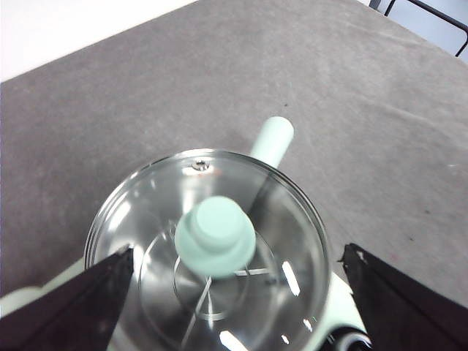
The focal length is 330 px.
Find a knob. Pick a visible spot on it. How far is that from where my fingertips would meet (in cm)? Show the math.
Where the fingertips would meet: pixel (242, 255), depth ~ 12.3 cm
Knob: pixel (215, 232), depth ~ 18.5 cm
Ahead = object depth - fingertip depth = 18.5 - 12.3 = 6.2 cm
Right of the fingertips ~ -1.4 cm
Down from the fingertips ~ 0.2 cm
Straight-line distance = sqrt(ahead**2 + right**2 + down**2) = sqrt(6.2**2 + (-1.4)**2 + 0.2**2) = 6.4 cm
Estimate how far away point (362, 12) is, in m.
0.693
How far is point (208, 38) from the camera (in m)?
0.580
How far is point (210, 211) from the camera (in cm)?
18.9
